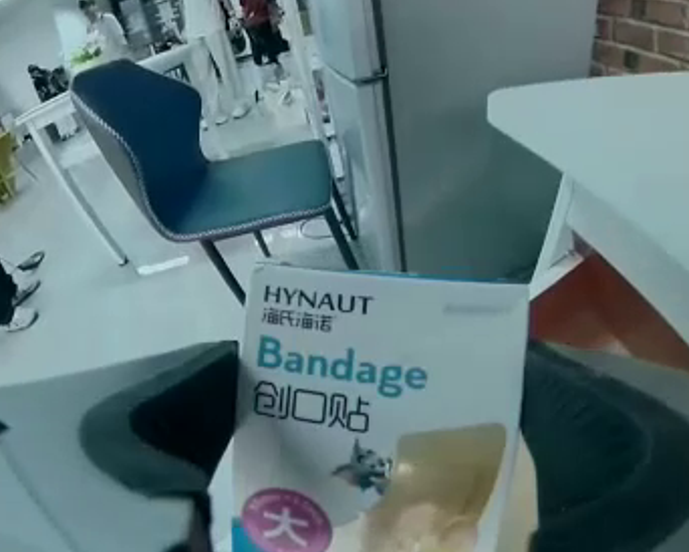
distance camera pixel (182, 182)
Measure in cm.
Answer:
75.1 cm
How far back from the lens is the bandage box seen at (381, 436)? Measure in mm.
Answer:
81 mm
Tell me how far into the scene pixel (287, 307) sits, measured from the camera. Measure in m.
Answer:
0.088 m
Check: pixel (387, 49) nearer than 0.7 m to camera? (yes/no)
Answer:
Yes
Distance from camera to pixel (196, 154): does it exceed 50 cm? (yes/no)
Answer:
Yes
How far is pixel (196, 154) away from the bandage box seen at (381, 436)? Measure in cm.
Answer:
94.9 cm
